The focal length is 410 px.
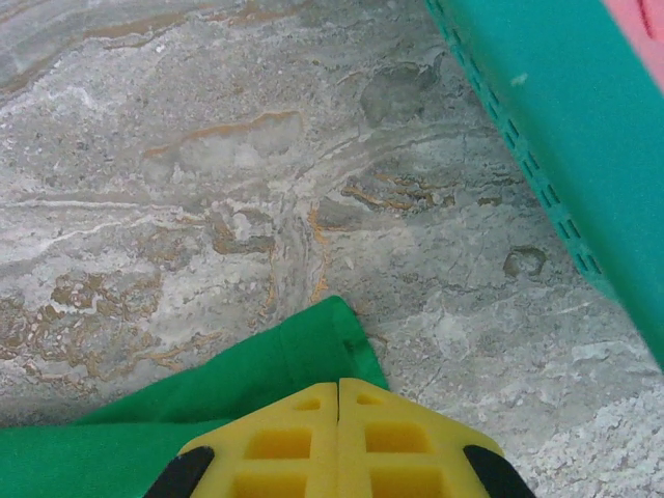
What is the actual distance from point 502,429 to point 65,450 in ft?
0.496

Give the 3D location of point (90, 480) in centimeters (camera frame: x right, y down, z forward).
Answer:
(-8.0, 7.7, 13.3)

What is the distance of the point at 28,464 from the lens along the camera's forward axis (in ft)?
0.455

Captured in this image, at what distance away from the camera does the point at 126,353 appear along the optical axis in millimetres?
161

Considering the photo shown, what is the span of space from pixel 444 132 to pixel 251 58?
0.272 feet

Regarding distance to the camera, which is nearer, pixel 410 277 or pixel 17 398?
pixel 410 277

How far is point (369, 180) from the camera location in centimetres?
15.2

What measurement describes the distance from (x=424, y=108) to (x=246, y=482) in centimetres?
13.5

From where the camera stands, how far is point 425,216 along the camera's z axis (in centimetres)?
14.7

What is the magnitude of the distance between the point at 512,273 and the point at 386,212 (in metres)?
0.049

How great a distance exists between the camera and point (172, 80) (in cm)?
16.8

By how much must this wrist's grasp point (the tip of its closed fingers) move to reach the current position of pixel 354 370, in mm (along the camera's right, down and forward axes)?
(6, 6, 45)

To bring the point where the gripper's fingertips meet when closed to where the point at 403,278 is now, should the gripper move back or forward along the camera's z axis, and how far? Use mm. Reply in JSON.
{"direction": "forward", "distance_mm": 53}

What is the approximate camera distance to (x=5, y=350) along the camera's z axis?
0.170m

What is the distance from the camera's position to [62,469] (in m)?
0.136

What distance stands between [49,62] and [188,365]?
0.486 ft

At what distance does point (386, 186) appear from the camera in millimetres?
150

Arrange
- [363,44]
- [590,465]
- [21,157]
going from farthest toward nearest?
[21,157] > [363,44] > [590,465]

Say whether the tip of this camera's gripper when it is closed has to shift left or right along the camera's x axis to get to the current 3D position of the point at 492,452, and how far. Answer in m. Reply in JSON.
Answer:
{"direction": "right", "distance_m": 0.024}

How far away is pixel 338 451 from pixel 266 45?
0.155m

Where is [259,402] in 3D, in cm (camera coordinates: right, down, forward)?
(-2.6, 5.4, 14.4)

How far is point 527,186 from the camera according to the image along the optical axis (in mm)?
142

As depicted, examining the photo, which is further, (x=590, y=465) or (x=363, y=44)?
(x=363, y=44)

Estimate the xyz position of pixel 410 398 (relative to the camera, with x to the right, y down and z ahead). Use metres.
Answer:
(0.027, 0.053, 0.143)

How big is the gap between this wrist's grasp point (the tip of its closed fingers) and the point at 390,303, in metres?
0.059

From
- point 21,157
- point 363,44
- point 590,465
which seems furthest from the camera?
point 21,157
